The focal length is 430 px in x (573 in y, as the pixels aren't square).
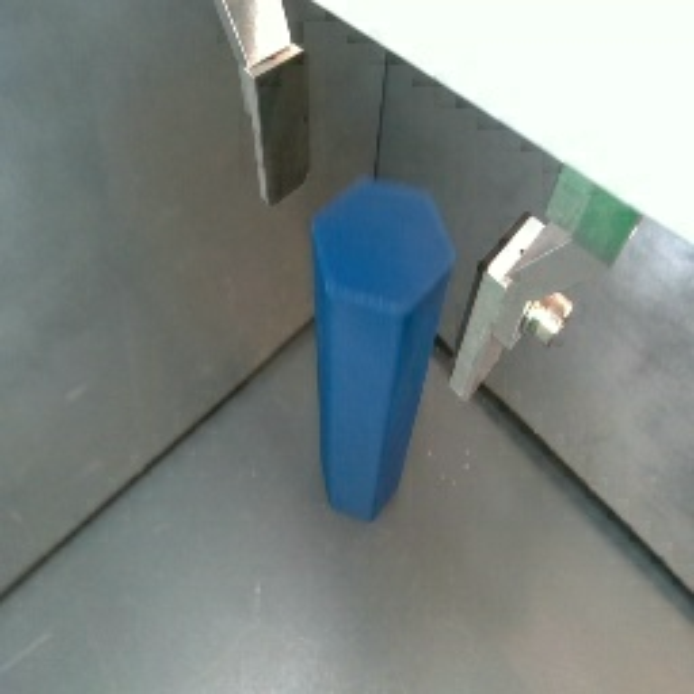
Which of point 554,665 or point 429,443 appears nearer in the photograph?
point 554,665

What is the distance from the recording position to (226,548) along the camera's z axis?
247 mm

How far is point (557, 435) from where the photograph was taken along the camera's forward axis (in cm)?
26.2

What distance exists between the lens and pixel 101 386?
0.804ft

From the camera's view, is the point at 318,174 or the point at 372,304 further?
the point at 318,174

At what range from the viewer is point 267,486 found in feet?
0.868

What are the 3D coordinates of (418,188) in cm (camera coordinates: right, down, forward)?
(6.0, -9.2, 32.0)

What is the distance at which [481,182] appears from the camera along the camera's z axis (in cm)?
28.8

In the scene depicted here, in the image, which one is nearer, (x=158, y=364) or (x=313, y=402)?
(x=158, y=364)

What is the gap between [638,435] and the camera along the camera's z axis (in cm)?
24.1

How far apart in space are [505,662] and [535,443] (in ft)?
0.345

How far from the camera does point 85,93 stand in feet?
0.757

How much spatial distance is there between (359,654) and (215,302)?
0.178m

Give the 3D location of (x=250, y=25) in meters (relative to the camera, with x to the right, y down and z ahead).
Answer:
(-0.024, -0.066, 0.113)

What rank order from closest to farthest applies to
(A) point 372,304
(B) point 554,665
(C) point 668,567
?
(A) point 372,304 < (B) point 554,665 < (C) point 668,567

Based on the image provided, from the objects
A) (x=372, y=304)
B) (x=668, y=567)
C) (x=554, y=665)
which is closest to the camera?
(x=372, y=304)

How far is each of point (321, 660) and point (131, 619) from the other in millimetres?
105

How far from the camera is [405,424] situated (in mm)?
200

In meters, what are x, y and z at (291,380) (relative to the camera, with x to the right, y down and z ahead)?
(-0.033, 0.016, 0.299)

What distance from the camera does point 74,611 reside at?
23.1cm

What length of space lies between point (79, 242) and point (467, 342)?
8.62 inches

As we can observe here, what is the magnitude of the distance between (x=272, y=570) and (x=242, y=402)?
0.289ft

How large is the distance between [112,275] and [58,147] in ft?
0.184
